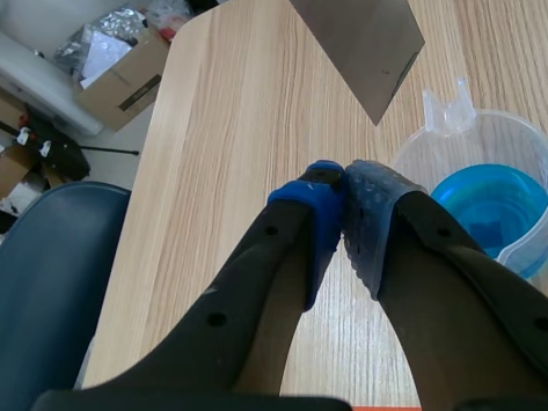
Query: What's the distance to the spot at (94, 241) from the camera position? Report lengths in inches.
Result: The camera is 21.7 in from the spot at (94, 241).
Query: What's the distance to the spot at (94, 250) from the camera position? Report lengths in inches.
Result: The camera is 21.7 in from the spot at (94, 250).
Query: What's the distance to the spot at (335, 269) from the camera position? Report lengths in inches.
Result: The camera is 14.3 in from the spot at (335, 269).
